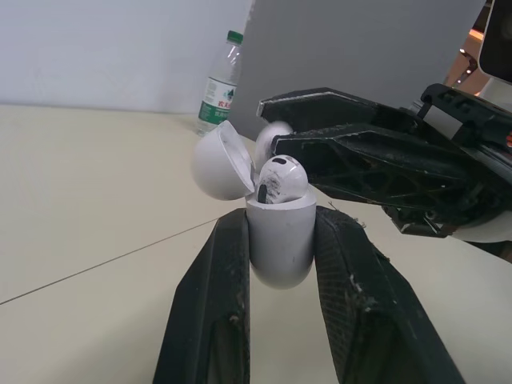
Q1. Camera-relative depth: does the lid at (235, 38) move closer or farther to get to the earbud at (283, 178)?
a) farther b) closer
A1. b)

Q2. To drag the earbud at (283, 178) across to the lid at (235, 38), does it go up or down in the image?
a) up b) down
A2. a)

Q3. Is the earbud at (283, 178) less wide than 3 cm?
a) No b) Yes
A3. b)

